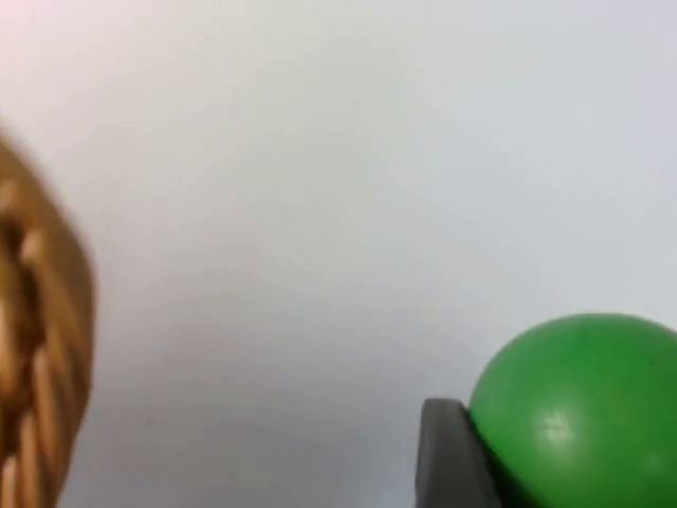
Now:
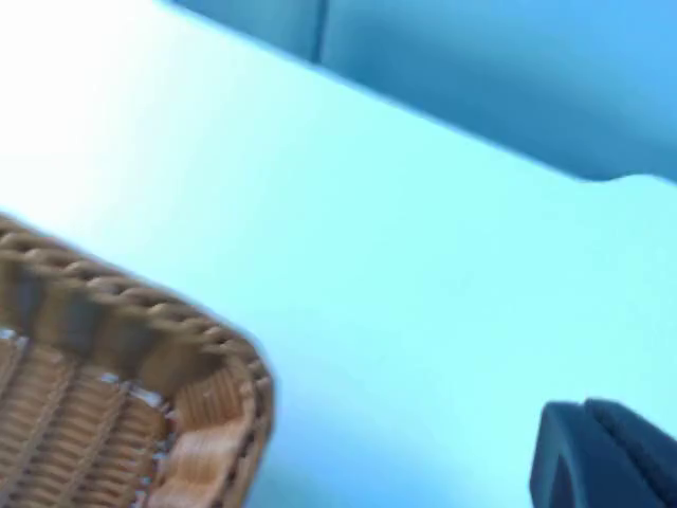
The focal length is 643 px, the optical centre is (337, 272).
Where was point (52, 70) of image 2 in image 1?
out of view
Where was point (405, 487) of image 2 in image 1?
[403, 323]
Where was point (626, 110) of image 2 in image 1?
out of view
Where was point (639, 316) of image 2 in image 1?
out of view
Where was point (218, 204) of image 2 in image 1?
out of view
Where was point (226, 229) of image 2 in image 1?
out of view
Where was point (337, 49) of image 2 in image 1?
out of view
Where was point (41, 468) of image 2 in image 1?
out of view
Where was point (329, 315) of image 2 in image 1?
[243, 53]
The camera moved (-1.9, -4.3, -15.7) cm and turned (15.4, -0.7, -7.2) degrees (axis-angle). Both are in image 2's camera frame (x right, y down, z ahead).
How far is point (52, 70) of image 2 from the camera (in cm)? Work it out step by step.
Same point in image 1: out of view, so can't triangulate
Depth ≈ 43.0 cm
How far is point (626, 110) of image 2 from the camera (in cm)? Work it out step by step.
Same point in image 1: out of view, so can't triangulate
Depth ≈ 47.5 cm
